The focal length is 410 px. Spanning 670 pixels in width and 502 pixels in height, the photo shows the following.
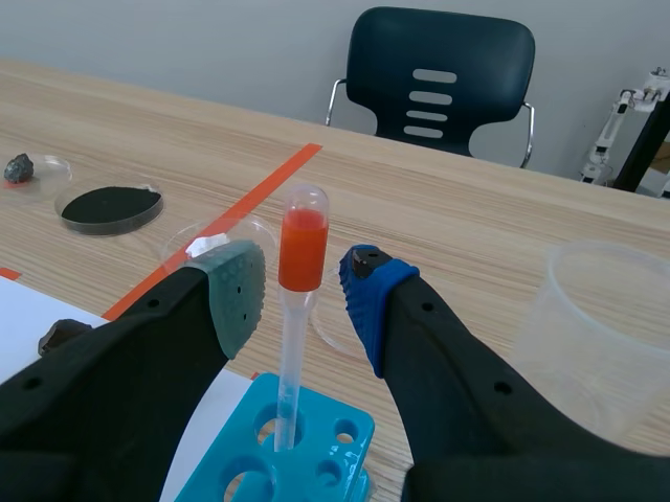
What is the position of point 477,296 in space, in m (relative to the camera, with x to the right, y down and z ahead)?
(0.105, 0.037, 0.316)

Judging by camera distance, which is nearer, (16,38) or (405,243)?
(405,243)

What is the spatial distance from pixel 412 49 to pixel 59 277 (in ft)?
3.100

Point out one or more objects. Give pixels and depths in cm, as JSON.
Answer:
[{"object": "dropper", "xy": [305, 250], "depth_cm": 9.3}, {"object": "blue rack", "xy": [333, 431], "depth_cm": 15.0}]

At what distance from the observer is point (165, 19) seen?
41.79 inches

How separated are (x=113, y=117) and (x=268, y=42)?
0.720 m

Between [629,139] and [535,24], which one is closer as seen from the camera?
[535,24]

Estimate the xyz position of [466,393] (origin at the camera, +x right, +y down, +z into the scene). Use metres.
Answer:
(0.020, 0.023, 0.065)

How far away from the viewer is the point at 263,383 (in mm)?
162

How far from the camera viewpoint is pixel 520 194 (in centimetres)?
44.7

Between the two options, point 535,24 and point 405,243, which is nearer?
point 405,243

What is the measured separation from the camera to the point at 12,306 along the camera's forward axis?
27.5cm

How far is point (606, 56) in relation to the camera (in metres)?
1.340

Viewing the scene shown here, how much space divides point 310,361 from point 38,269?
0.729ft

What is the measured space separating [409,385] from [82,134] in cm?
54.5

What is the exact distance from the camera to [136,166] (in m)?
0.437

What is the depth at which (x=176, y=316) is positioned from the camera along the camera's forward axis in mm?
84

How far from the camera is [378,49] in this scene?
3.285 ft
